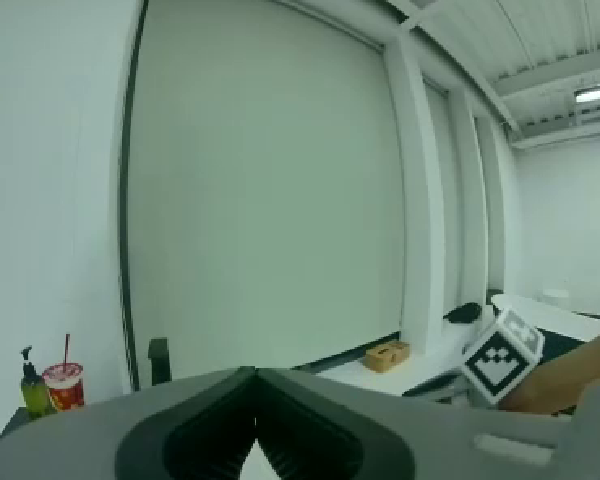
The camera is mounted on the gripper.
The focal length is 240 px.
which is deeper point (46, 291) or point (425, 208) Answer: point (425, 208)
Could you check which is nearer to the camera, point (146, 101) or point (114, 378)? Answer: point (114, 378)
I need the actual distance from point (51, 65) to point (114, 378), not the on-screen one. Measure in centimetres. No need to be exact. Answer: 95
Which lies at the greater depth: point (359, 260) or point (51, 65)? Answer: point (359, 260)
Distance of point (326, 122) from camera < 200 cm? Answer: yep
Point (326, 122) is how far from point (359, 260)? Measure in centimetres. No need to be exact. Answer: 71
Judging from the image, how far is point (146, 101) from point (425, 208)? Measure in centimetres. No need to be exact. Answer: 149
